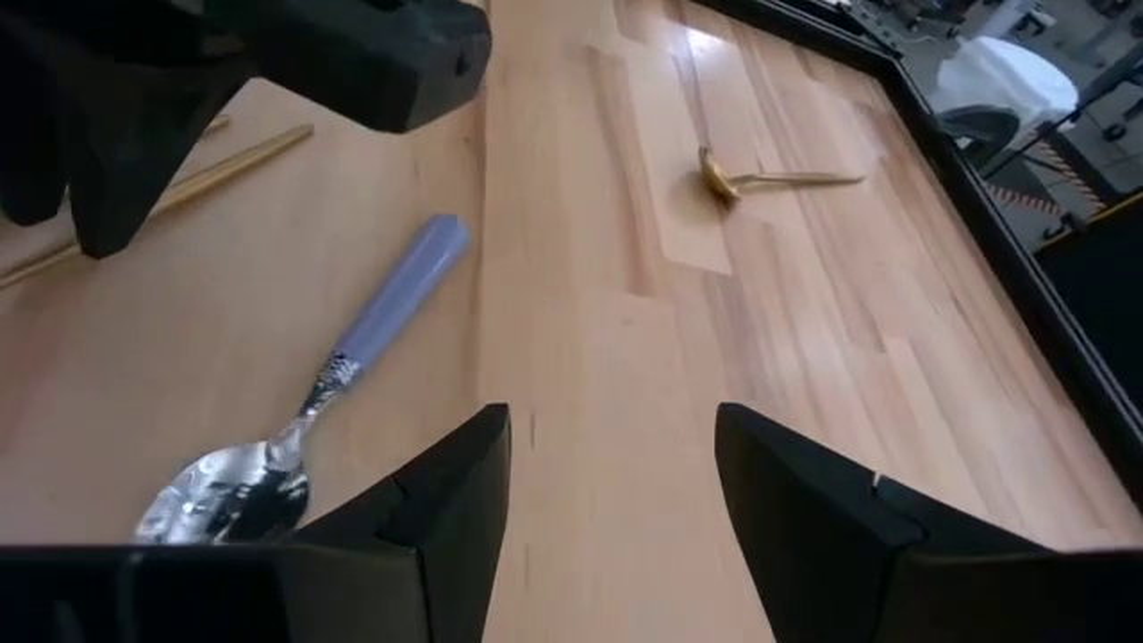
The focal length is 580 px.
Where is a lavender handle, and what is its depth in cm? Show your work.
Location: (438, 247)
Endpoints: (386, 277), (420, 304)
Size in the image = √((420 − 386)² + (304 − 277)²) = 43 px
True size ≈ 1.6 cm
Distance = focal length × true size / size in the image = 580 × 1.6 / 43 = 21.6 cm
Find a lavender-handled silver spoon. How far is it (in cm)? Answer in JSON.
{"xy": [236, 499], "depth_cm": 15.4}
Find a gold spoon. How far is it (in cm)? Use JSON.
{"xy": [727, 186], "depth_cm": 32.8}
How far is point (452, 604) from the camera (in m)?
0.066
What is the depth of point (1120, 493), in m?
0.329
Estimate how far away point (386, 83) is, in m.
0.100
